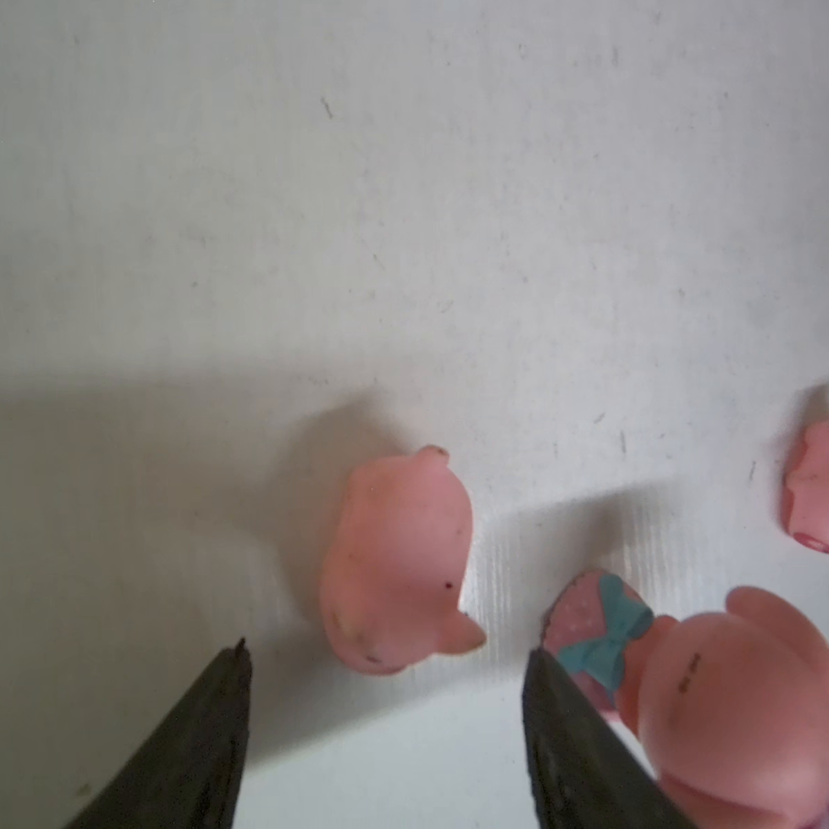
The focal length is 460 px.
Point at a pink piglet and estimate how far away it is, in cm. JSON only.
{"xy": [396, 559], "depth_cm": 9.1}
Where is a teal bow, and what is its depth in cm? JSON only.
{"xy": [605, 642], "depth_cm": 12.2}
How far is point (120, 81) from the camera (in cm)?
9.1
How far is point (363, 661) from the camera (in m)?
0.097
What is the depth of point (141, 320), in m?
0.094
